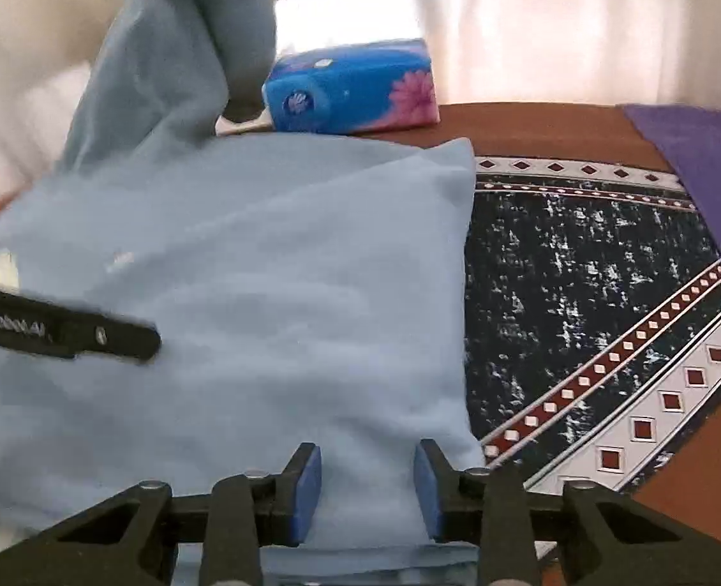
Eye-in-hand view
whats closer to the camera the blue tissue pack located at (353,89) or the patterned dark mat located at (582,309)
patterned dark mat
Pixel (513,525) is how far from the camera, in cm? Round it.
7
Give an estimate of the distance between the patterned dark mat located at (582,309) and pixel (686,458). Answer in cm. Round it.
8
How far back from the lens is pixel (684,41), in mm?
322
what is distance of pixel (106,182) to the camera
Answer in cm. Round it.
33
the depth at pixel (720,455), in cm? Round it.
13
